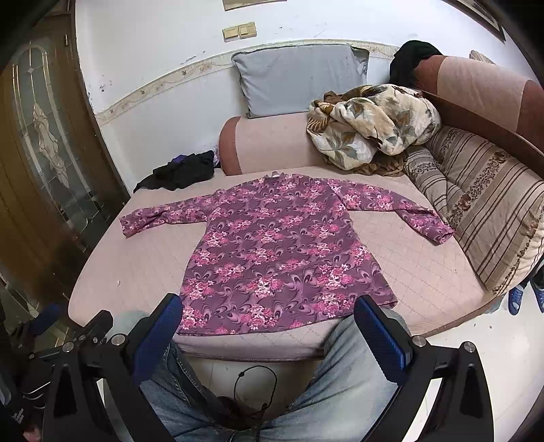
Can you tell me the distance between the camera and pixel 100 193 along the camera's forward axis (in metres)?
1.014

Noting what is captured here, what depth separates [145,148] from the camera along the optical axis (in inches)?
44.29

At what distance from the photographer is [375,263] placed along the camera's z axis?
40.9cm

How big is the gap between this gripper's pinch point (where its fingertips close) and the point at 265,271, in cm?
33.4

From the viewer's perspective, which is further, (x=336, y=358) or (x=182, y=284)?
(x=182, y=284)

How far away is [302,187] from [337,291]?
403 millimetres

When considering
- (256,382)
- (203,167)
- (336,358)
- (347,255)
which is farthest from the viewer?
(203,167)

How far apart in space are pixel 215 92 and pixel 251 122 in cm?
32.0

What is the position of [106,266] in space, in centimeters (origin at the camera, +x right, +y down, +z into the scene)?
(-57.7, 11.4, 57.1)

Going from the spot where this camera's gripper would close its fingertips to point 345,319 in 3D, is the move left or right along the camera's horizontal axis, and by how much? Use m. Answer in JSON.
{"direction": "right", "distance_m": 0.138}

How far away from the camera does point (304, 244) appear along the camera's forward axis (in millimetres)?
506

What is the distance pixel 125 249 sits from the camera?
0.619 m

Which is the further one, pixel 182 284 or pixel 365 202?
pixel 365 202

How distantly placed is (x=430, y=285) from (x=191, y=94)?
51.80 inches

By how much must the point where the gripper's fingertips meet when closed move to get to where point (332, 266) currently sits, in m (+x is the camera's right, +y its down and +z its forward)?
(0.131, 0.030, 0.284)

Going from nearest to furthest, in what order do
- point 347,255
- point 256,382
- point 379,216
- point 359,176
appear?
point 347,255
point 379,216
point 256,382
point 359,176

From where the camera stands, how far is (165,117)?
99.4cm

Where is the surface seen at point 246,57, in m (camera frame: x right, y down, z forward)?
(-0.106, -0.845, 0.727)

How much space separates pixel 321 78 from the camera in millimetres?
752

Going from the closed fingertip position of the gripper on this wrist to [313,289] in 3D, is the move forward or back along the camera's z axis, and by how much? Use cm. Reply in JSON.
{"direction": "forward", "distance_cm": 27.7}

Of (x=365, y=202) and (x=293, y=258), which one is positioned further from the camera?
(x=365, y=202)

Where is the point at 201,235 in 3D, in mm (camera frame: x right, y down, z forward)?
(-201, 3, 603)

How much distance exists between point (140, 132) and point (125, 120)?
15.3 centimetres

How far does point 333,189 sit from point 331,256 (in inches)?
10.23

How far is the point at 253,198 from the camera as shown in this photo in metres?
0.682

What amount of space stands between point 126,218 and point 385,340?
819 millimetres

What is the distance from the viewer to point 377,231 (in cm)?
49.7
